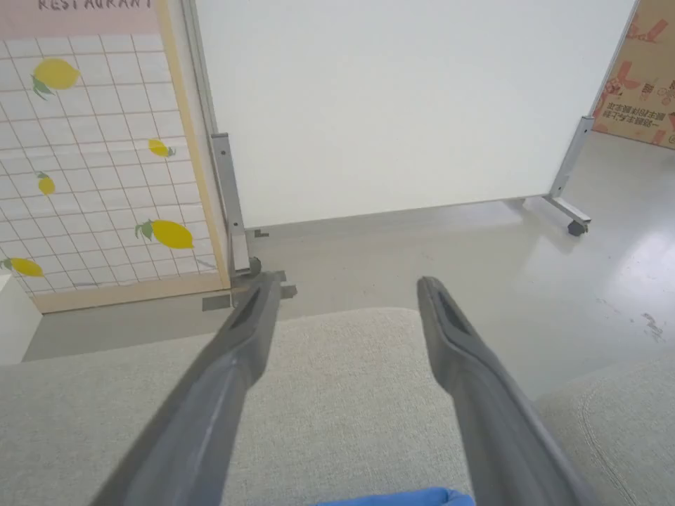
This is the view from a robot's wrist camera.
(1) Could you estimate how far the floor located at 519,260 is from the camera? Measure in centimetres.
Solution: ~106.4 centimetres.
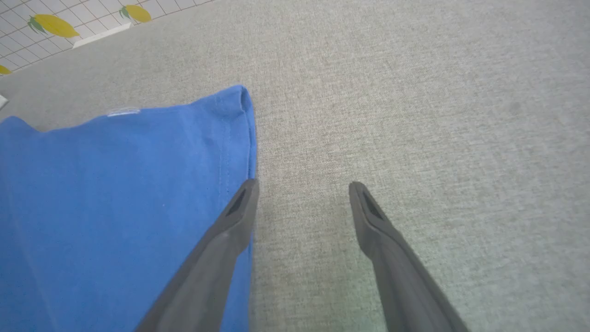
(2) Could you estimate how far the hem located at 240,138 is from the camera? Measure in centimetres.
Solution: ~13.2 centimetres.
